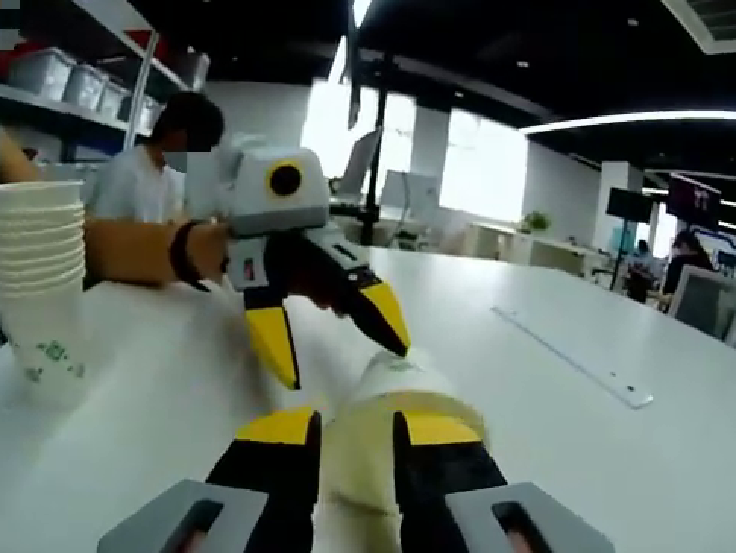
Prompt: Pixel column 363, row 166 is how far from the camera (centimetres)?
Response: about 94.8 centimetres

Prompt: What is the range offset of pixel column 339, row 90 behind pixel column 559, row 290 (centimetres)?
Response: about 385.0 centimetres

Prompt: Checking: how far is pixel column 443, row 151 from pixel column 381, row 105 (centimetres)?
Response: about 445.8 centimetres

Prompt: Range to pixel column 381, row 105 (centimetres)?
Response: about 98.1 centimetres

